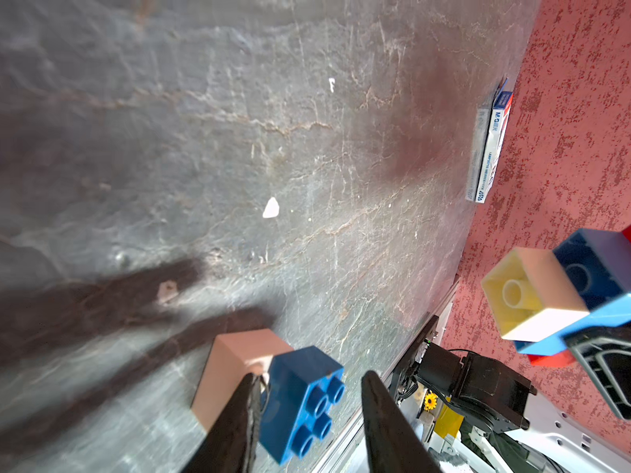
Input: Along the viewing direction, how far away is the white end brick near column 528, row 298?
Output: From where the picture was taken, the white end brick near column 528, row 298 is about 12.1 cm away.
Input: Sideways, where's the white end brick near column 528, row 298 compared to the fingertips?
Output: The off-center distance of the white end brick near column 528, row 298 from the gripper centerline is 10.0 cm right.
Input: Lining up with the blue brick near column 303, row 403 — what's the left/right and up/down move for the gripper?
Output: Relative to where the gripper currently aims, the blue brick near column 303, row 403 lies 0.3 cm left and 1.2 cm down.
